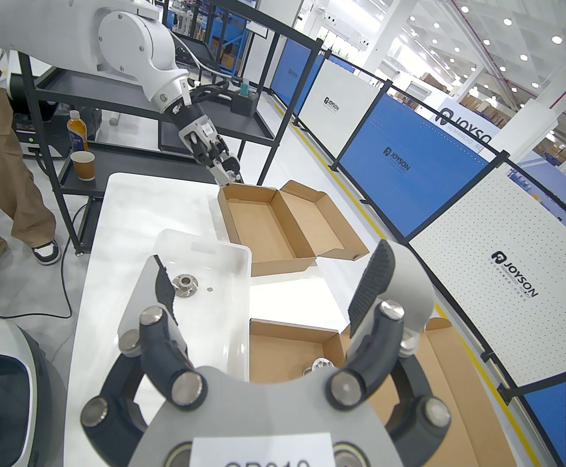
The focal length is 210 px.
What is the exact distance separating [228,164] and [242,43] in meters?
3.843

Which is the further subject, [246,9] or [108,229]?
[246,9]

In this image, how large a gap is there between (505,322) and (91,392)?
1945 millimetres

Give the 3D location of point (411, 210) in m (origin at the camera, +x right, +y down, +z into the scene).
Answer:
(1.115, -0.161, 1.766)

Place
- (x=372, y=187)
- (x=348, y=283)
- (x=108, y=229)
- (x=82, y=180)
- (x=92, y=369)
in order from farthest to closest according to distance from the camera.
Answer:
(x=372, y=187), (x=348, y=283), (x=82, y=180), (x=108, y=229), (x=92, y=369)

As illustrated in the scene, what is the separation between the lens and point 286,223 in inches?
27.01

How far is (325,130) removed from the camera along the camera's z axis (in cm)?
246.6

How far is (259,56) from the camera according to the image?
3.425 m

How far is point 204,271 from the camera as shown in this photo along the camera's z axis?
48.7cm

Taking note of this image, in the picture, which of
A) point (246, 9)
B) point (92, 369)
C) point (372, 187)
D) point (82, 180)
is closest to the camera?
point (92, 369)

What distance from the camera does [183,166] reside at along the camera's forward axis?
0.984 meters

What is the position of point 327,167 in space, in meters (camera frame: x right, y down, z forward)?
(0.546, -0.702, 2.409)

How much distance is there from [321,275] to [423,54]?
5603mm

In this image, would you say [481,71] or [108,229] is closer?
[108,229]

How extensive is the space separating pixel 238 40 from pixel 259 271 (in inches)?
156.06

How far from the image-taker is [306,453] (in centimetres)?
4.5

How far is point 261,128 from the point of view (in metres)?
0.891

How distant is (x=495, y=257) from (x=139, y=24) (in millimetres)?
1883

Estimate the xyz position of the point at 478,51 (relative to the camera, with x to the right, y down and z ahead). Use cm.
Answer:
(326.3, -292.9, 302.9)

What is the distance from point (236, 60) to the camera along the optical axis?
3.234 metres

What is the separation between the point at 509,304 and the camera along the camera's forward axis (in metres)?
1.172

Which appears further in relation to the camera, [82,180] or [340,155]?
[340,155]

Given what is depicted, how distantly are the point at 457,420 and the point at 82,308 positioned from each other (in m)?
0.682
